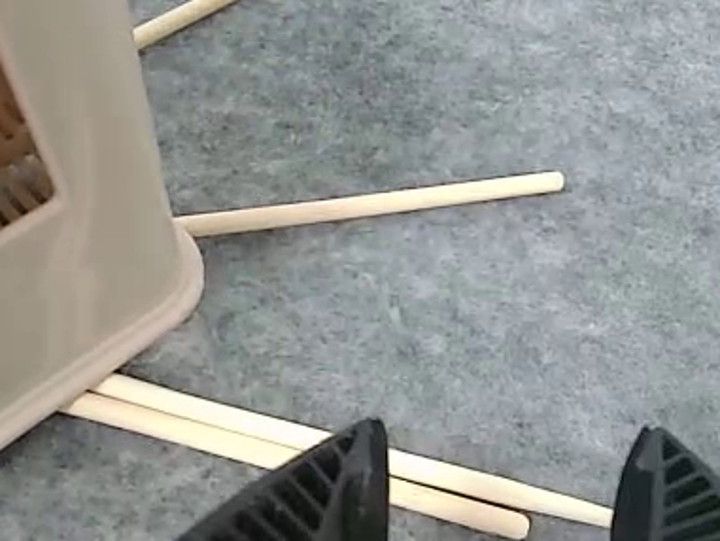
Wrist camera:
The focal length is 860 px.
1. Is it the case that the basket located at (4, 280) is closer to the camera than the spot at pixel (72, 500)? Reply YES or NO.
YES
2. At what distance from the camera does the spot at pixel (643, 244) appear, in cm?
22 cm
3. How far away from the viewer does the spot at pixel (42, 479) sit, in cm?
19 cm
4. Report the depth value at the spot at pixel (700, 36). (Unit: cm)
27 cm
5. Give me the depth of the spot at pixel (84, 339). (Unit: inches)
7 in
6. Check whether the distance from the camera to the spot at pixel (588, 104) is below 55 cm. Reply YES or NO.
YES
